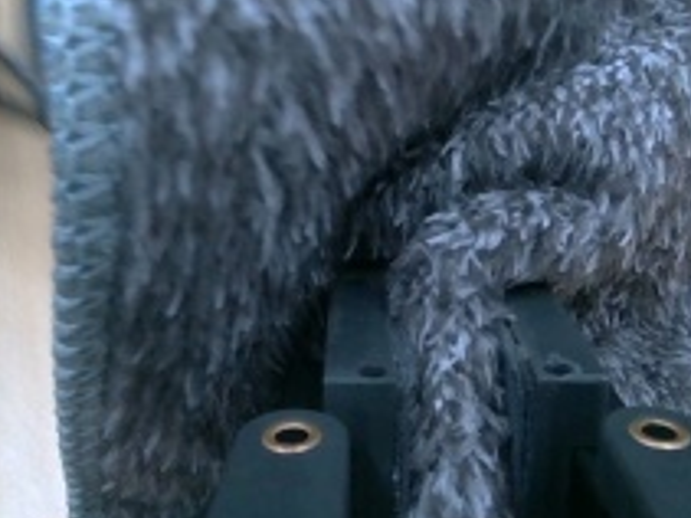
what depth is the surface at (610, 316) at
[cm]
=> 9.9 centimeters
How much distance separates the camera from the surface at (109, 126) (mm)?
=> 70 millimeters
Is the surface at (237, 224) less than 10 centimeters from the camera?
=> yes
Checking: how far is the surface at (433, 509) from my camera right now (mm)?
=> 74 millimeters
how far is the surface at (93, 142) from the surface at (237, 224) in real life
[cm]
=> 1.7 centimeters
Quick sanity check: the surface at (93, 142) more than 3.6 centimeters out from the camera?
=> yes
